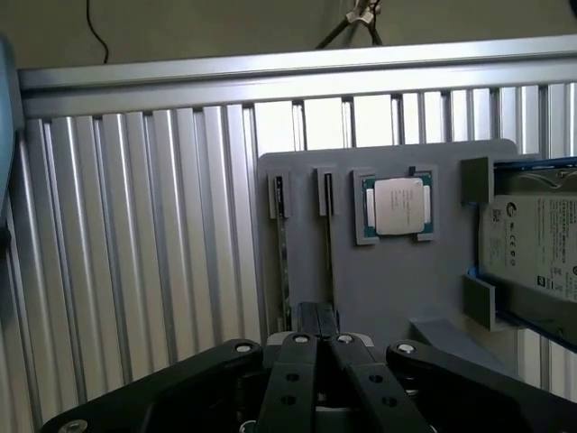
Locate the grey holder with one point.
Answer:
(379, 289)

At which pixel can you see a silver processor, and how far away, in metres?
(397, 204), 0.269 metres

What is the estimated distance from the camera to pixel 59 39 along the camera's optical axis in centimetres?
111.0

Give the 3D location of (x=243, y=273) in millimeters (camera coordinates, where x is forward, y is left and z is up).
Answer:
(293, 36, -44)

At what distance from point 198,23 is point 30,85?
3.224ft

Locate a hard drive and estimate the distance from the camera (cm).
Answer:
[536, 244], 21.7 cm

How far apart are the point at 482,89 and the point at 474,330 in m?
0.198

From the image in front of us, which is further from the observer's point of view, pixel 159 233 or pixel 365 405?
pixel 159 233

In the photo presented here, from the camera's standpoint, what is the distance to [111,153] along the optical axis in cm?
28.3

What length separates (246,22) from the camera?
3.633 feet

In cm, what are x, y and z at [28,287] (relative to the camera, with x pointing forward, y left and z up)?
(29.1, 21.5, -5.5)

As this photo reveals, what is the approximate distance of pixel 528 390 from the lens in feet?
0.271

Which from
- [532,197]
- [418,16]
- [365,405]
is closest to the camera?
[365,405]

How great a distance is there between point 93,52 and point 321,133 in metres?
1.146

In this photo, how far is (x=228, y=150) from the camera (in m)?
0.286

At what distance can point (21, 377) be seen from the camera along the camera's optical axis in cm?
29.7

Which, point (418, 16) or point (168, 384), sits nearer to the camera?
point (168, 384)

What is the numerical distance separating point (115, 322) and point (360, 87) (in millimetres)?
278

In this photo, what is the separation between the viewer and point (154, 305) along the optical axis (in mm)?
294

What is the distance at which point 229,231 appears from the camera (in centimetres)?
29.1
